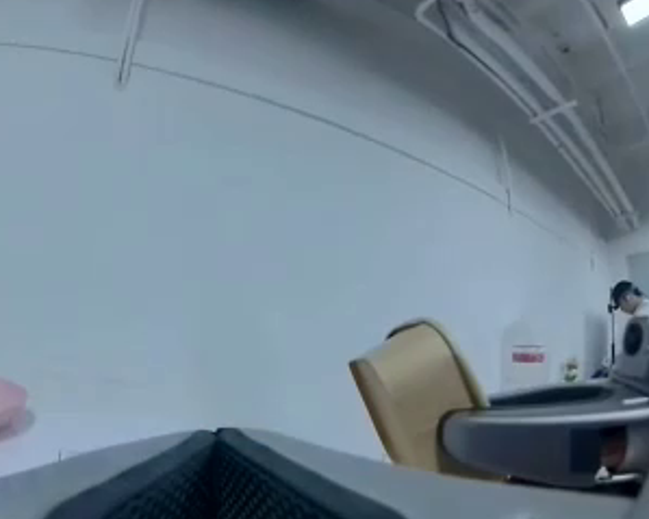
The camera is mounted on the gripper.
how far apart the point at (168, 313) and the point at (307, 348)
(in metres)
0.56m
how far apart the point at (111, 361) and the point at (207, 53)
(in metres)
1.30m
how far apart the point at (361, 263) and the point at (491, 213)
(in metres)
1.33m
